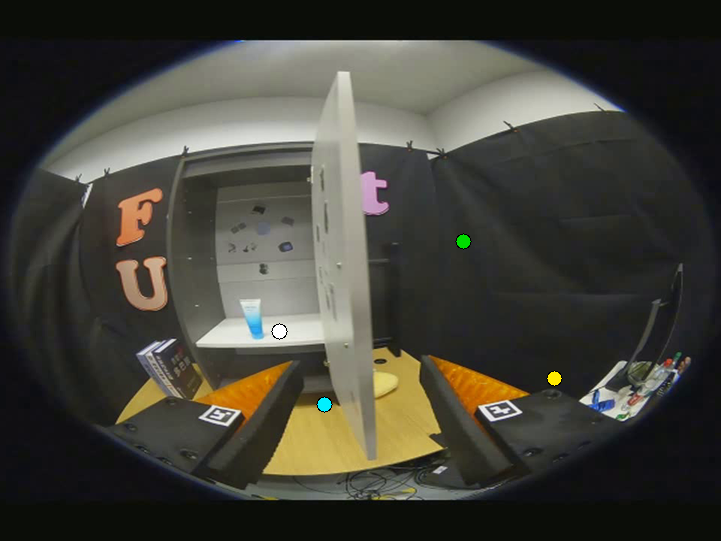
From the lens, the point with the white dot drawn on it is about 67 cm away.
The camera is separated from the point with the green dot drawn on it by 115 cm.
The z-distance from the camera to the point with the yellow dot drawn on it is 71 cm.
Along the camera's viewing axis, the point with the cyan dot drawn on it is 64 cm out.
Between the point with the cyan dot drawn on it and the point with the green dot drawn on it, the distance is 103 cm.
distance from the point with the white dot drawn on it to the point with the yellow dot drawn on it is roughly 111 cm
